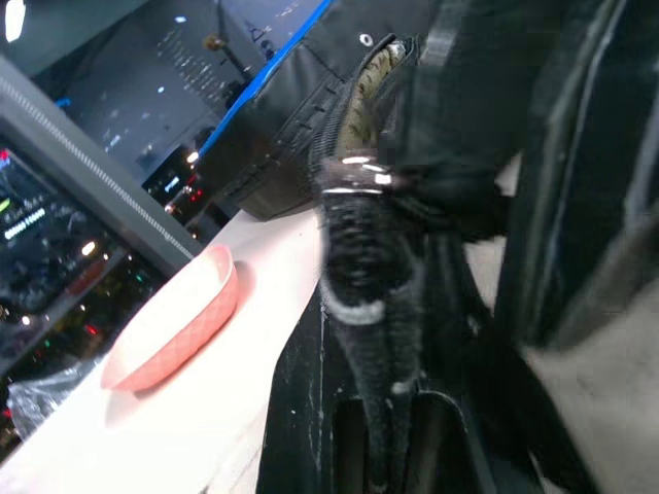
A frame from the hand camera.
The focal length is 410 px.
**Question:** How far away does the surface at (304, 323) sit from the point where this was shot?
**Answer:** around 7.0 centimetres

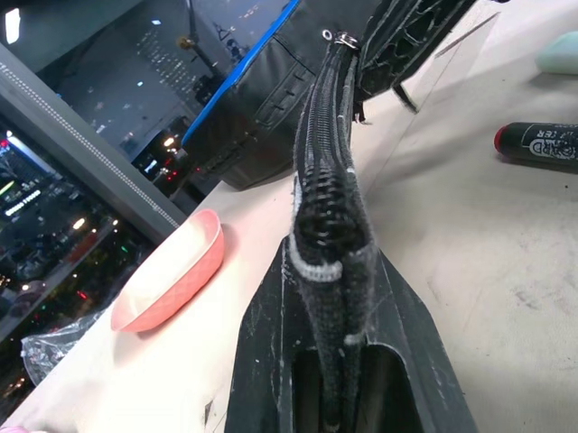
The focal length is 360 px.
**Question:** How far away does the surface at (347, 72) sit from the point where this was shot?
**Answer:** around 10.1 centimetres

